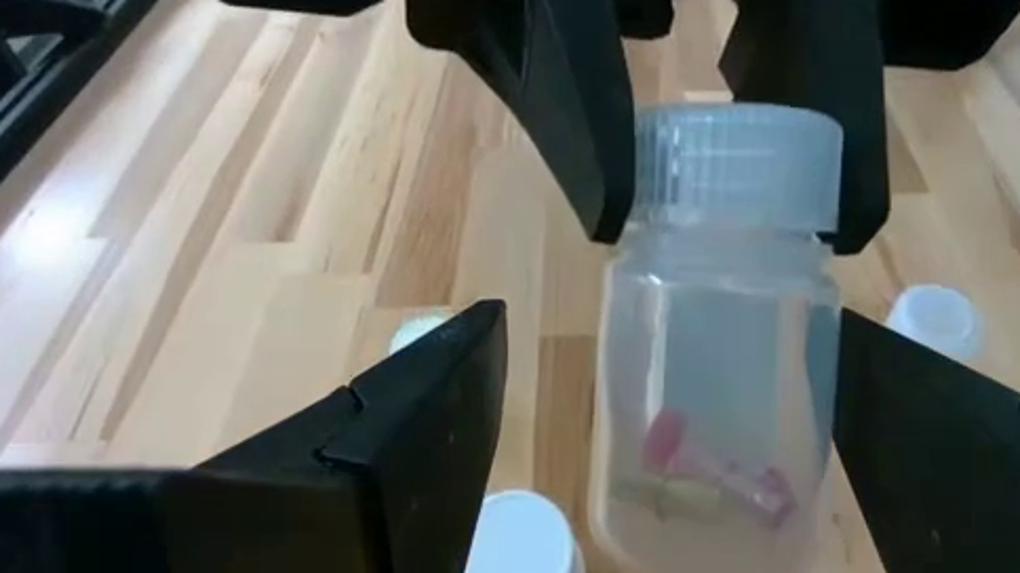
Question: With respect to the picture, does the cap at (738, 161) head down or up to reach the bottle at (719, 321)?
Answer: down

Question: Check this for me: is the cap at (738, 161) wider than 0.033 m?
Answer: no

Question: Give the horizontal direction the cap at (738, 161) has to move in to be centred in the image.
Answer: left

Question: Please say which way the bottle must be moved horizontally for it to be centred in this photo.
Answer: left

